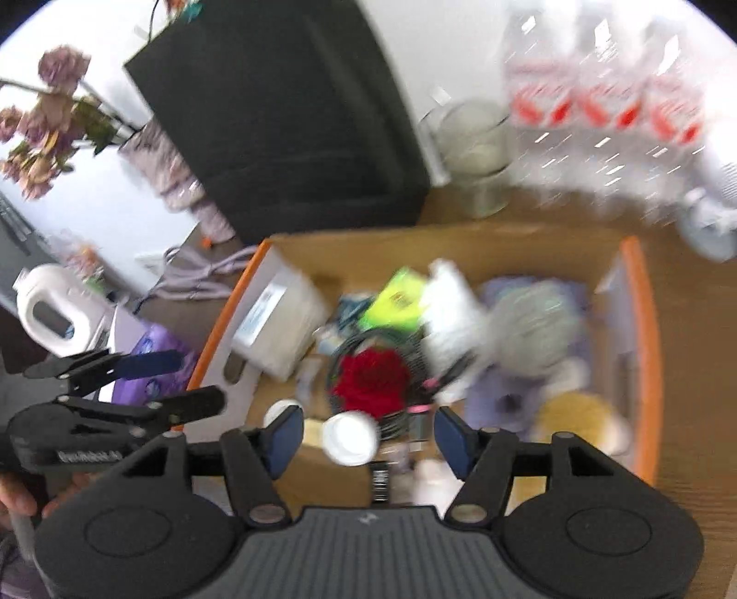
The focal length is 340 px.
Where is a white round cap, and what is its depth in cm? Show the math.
Pixel: (350, 438)
Edges: (350, 411), (350, 466)
Apparent size = 466 - 411 = 55 px
Real size: about 4.1 cm
Depth = focal length * real size / apparent size = 340 * 4.1 / 55 = 25.3 cm
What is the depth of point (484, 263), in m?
0.265
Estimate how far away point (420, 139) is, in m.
0.339
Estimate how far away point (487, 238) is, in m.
0.243
